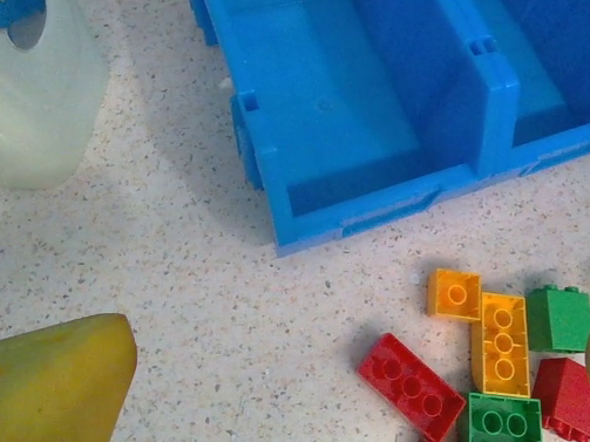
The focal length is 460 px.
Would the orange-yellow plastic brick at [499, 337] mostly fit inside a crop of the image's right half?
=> yes
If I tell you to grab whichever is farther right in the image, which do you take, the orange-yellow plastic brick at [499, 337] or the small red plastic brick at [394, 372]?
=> the orange-yellow plastic brick
